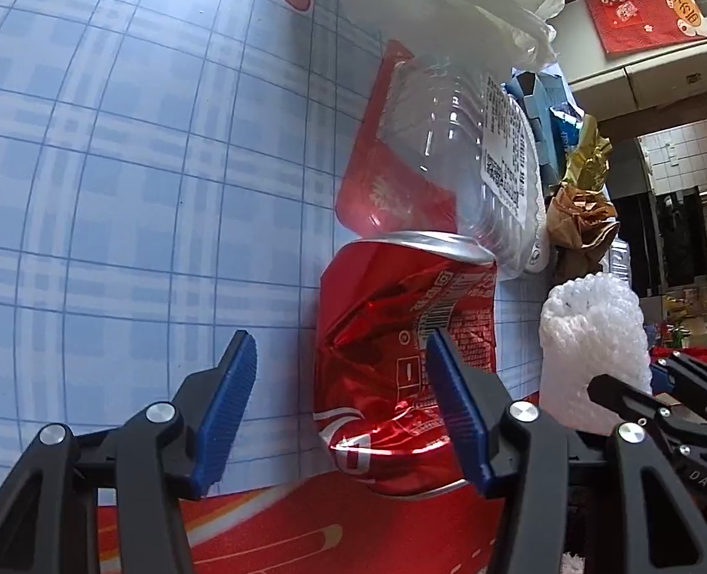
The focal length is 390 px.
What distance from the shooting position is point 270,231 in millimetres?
139

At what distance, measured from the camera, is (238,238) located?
130 mm

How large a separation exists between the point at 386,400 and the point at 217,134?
11.4 centimetres

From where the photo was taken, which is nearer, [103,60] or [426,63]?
[103,60]

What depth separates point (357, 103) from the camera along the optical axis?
176 millimetres

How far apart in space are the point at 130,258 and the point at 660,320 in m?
3.63

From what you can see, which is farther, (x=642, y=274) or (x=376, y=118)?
(x=642, y=274)

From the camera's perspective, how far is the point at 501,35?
153mm

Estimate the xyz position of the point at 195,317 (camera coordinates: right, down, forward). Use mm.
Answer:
(-51, 11, 118)

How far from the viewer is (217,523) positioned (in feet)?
0.38

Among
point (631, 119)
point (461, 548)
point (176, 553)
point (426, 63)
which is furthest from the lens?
point (631, 119)

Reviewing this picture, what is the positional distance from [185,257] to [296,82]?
0.303 ft

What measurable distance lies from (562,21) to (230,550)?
6.666 feet

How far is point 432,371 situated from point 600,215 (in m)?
0.23

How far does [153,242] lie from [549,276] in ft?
1.10

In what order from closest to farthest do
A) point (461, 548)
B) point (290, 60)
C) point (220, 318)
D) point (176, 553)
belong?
point (176, 553), point (220, 318), point (290, 60), point (461, 548)

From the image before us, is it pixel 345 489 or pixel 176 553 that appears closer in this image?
pixel 176 553

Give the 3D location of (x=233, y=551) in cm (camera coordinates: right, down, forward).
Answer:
(-4.4, 10.4, 11.7)

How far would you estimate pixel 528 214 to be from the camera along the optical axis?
194 mm

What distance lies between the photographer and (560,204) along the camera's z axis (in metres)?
0.25

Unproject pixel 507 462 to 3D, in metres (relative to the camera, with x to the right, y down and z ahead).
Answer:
(0.032, 0.037, 0.070)

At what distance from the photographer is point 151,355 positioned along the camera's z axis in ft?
0.35

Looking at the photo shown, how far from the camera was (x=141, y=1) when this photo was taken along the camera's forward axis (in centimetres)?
10.0
